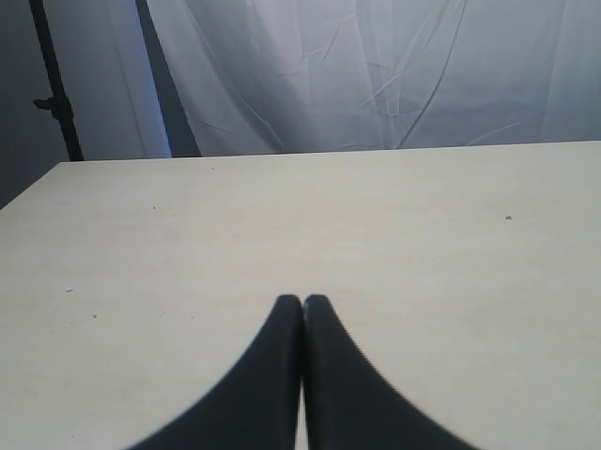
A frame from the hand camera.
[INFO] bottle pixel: no bottle in view
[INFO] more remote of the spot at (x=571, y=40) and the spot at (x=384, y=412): spot at (x=571, y=40)
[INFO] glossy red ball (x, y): not found
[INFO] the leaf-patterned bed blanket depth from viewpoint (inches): leaf-patterned bed blanket not found
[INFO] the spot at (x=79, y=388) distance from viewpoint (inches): 13
